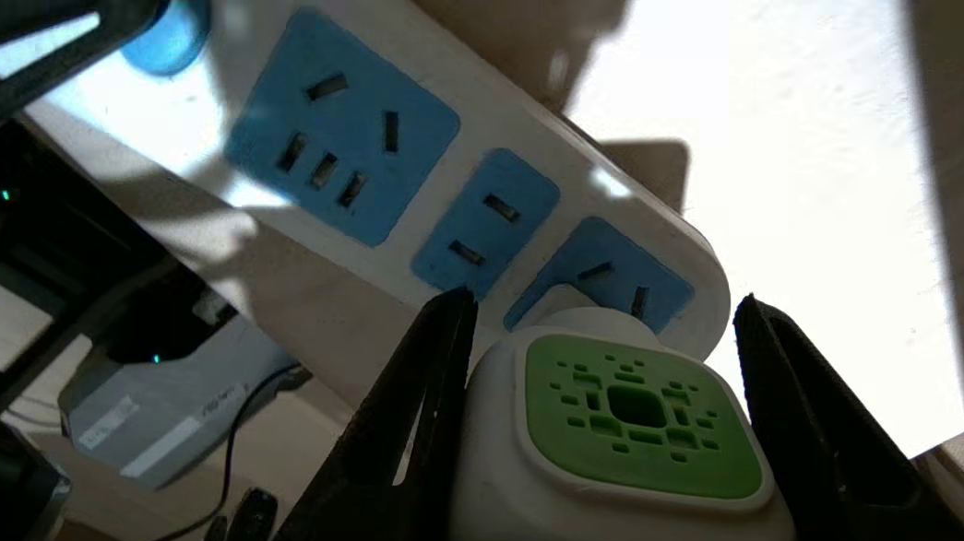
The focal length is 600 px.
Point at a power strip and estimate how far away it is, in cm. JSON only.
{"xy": [366, 166], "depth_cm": 13.4}
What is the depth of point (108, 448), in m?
0.786
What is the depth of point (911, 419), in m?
0.248
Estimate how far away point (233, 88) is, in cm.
12.2
